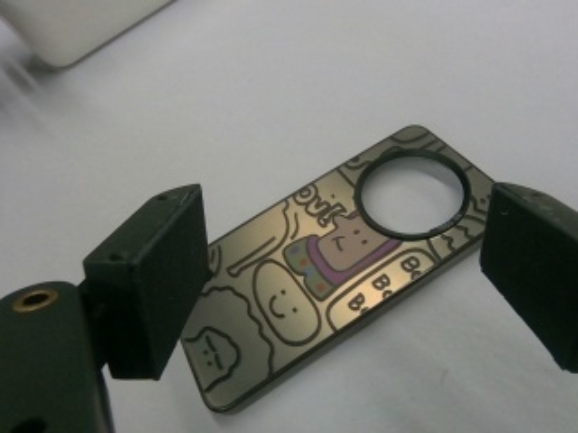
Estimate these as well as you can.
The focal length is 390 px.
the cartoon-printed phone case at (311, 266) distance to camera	18.1 cm.
